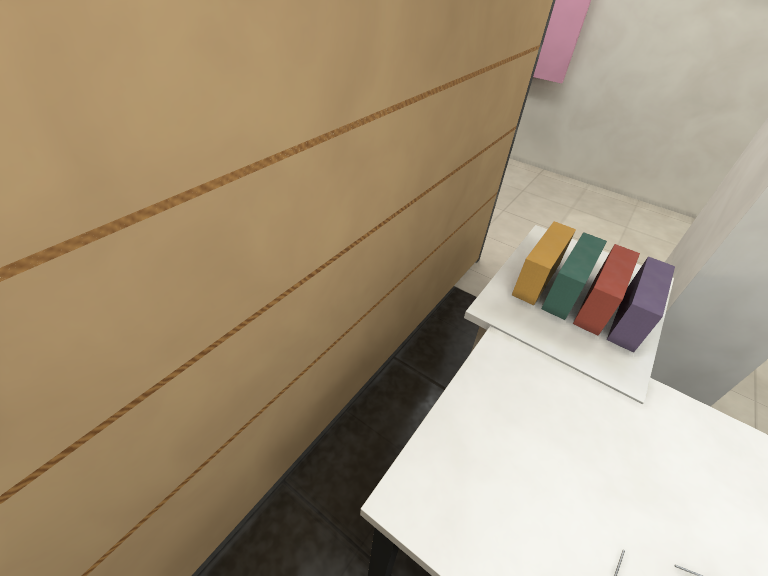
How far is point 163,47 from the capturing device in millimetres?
624

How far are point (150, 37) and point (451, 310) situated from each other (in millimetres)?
2294

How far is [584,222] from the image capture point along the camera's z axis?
11.830 feet

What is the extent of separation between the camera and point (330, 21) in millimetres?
871

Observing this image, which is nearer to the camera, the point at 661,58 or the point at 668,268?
the point at 668,268

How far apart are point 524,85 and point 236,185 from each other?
189.9cm

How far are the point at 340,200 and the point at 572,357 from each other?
3.293ft

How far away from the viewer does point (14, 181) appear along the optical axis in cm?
54.6

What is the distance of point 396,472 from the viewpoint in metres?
1.095

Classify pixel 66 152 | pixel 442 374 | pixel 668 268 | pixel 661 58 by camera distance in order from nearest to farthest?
pixel 66 152 → pixel 668 268 → pixel 442 374 → pixel 661 58

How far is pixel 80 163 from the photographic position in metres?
0.601

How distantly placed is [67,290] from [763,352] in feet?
8.422

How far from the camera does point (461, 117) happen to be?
65.03 inches

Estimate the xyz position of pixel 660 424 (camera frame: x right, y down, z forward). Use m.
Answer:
(0.894, 0.441, 1.256)

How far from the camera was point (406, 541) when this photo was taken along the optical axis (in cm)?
97.3

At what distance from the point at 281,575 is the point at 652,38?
456.0 cm

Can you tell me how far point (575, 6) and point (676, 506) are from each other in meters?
3.920

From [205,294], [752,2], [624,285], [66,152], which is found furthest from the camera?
[752,2]

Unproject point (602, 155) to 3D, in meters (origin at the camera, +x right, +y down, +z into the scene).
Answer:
(2.233, -1.354, 3.969)

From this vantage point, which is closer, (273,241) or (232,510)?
(273,241)

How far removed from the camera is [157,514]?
1.143 meters

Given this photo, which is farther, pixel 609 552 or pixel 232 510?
pixel 232 510

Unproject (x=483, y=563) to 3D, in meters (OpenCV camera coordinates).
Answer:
(0.243, 0.673, 0.949)
